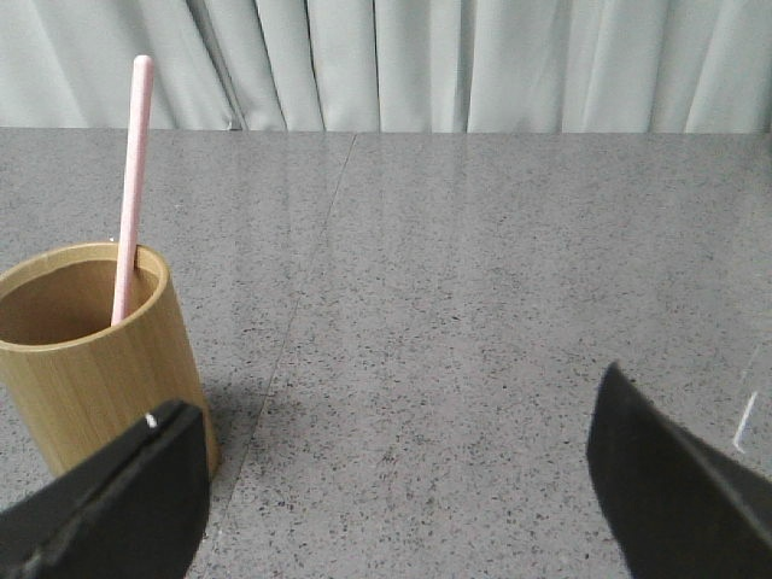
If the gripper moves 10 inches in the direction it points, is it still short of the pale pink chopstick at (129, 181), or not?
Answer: No
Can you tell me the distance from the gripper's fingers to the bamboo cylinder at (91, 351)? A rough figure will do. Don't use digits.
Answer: Seven inches
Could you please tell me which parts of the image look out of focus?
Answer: The dark gripper fingers up close
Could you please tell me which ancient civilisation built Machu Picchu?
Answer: Machu Picchu was built by the Inca civilisation.
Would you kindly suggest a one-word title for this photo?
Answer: Tabletop
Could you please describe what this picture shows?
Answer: A tan, wood-like cup holding a pale pink stick stands on a speckled grey surface in front of pale curtain-like folds, with two dark gripper fingers in the foreground.
